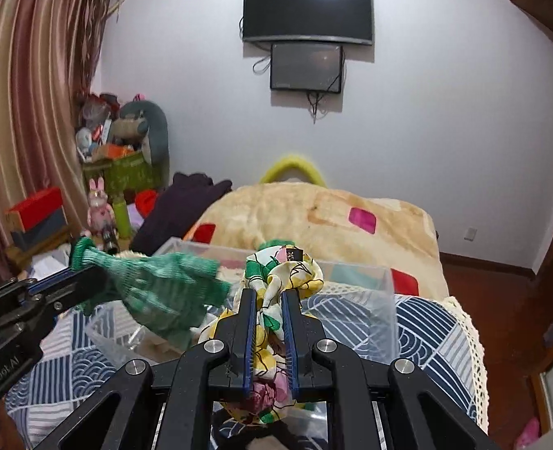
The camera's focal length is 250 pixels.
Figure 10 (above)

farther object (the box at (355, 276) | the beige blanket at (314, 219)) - The beige blanket.
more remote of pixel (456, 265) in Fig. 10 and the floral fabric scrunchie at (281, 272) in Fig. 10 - Pixel (456, 265) in Fig. 10.
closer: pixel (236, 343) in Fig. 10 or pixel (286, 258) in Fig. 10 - Pixel (236, 343) in Fig. 10.
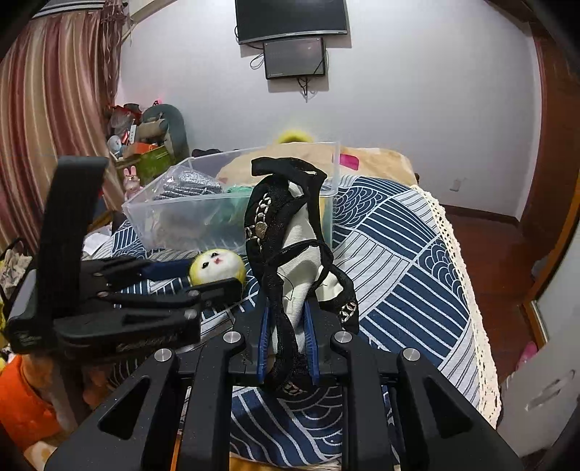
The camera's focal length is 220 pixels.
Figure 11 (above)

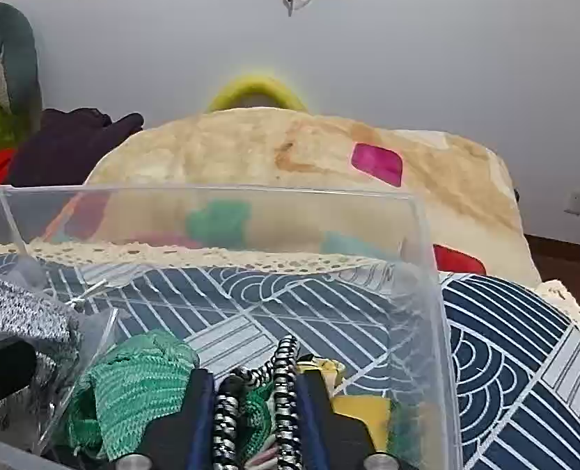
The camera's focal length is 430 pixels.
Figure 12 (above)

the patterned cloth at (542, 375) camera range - 173 mm.
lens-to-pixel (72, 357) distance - 154 mm.
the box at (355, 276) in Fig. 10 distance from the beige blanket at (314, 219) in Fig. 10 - 443 mm.
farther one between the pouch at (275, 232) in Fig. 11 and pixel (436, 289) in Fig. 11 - Pixel (436, 289) in Fig. 11.
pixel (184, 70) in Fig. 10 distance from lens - 1388 mm.
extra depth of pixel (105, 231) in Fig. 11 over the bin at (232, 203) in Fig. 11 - 597 mm.
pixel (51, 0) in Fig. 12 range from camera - 1307 mm.
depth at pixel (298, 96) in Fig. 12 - 1449 mm.
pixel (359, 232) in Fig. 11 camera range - 220 mm.
